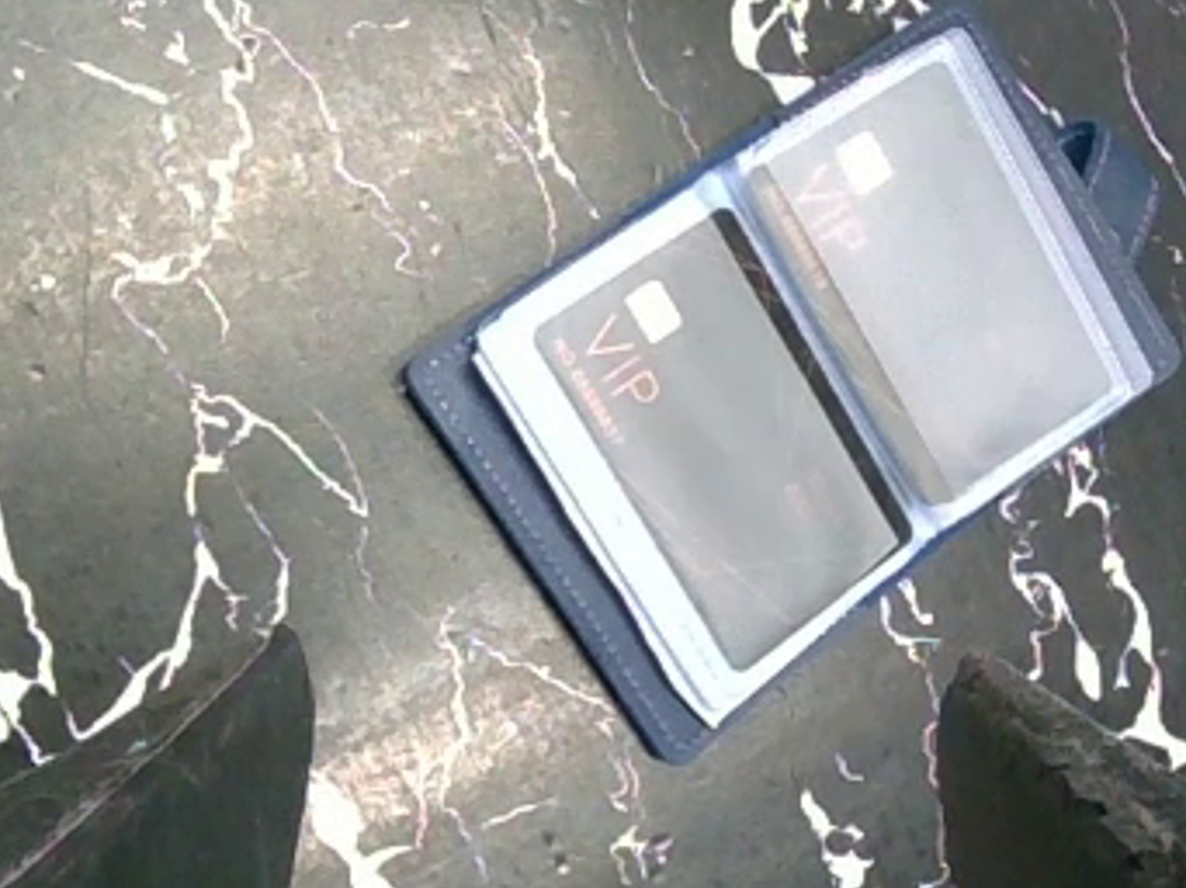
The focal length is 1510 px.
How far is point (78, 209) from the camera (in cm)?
28.3
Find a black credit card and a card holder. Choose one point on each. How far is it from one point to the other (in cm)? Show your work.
Black credit card: pixel (677, 352), depth: about 31.3 cm
Card holder: pixel (788, 376), depth: about 32.3 cm
Gap in the image plane: about 2.5 cm
Depth gap = 32.3 - 31.3 = 1.0 cm
Straight-line distance = sqrt(gap in the image plane^2 + depth gap^2) = sqrt(2.5^2 + 1.0^2) = 2.7 cm
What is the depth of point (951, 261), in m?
0.333
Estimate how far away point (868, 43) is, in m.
0.346
